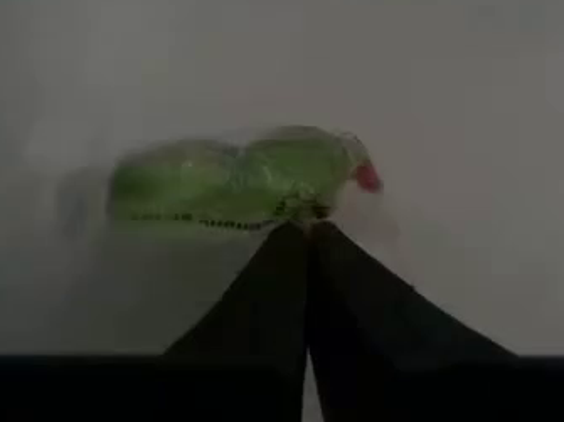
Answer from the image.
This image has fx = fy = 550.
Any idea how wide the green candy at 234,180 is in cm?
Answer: 2.0 cm wide.
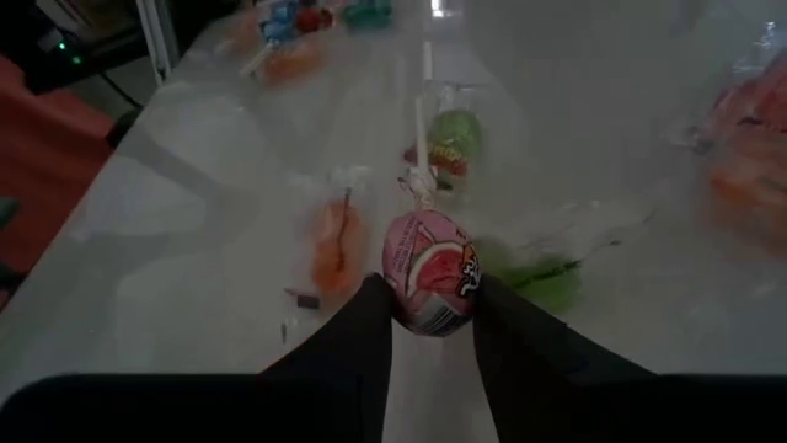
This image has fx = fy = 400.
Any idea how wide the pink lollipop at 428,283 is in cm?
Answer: 2.3 cm wide.
